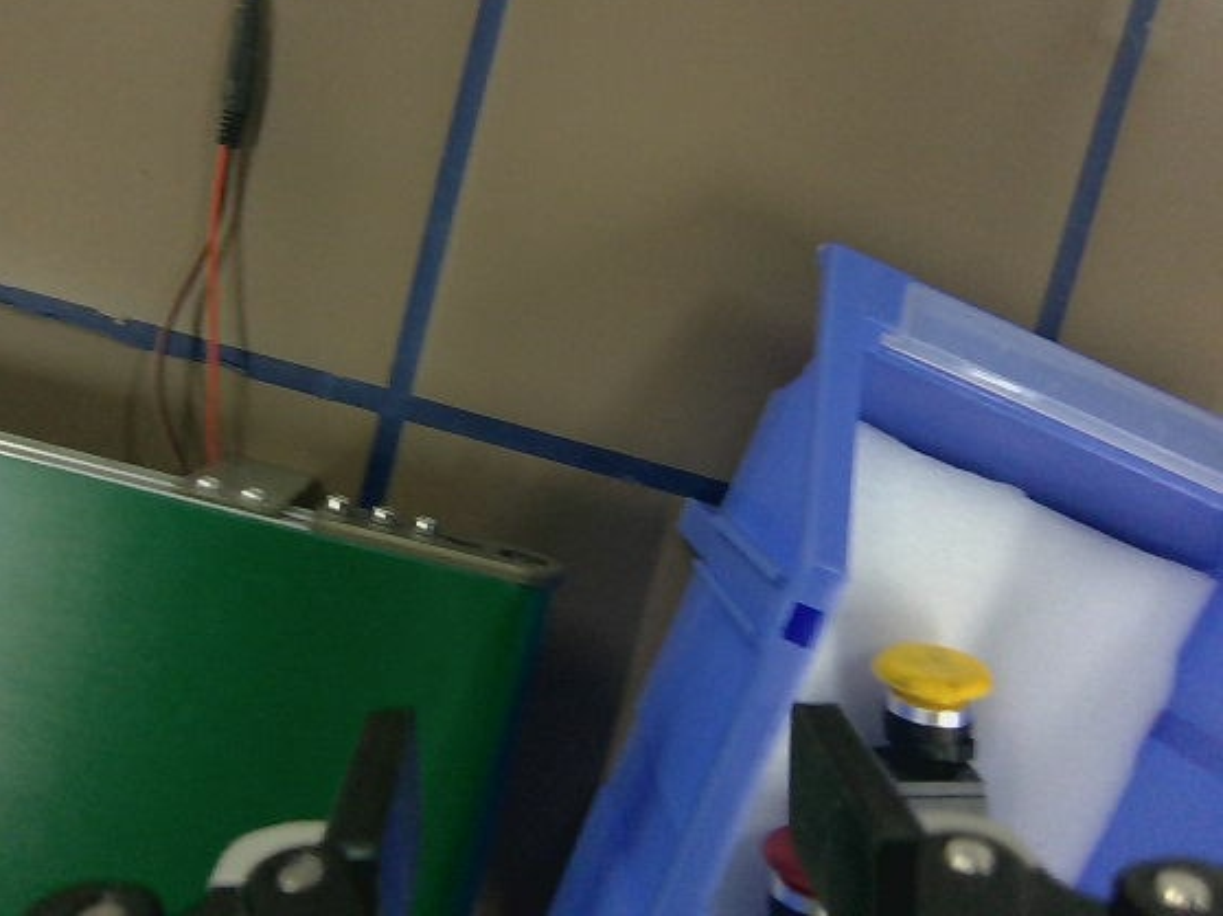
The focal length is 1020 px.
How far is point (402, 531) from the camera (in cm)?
32.9
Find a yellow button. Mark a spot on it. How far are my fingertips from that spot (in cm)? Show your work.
Where the fingertips would meet: at (601, 757), depth ≈ 16.0 cm
Yellow button: at (932, 676), depth ≈ 34.6 cm
Ahead = object depth - fingertip depth = 34.6 - 16.0 = 18.6 cm
Right of the fingertips ≈ 12.6 cm
Down from the fingertips ≈ 4.0 cm
Straight-line distance = √(ahead² + right² + down²) = √(18.6² + 12.6² + 4.0²) = 22.8 cm
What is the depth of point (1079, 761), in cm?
38.0
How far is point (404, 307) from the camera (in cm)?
38.7
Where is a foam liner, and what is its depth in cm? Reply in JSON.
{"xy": [1088, 603], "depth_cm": 37.4}
